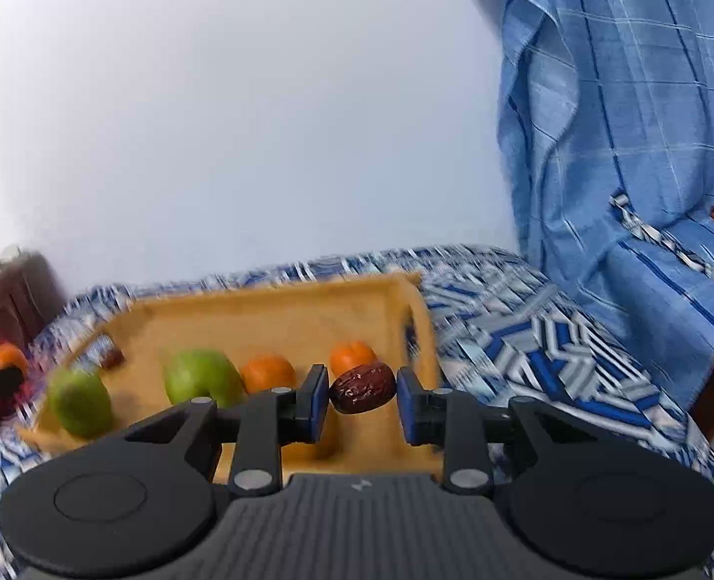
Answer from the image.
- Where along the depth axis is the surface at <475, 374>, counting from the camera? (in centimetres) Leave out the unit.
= 28.5
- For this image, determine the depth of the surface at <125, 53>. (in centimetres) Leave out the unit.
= 43.2
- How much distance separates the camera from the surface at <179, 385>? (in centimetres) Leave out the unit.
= 22.8
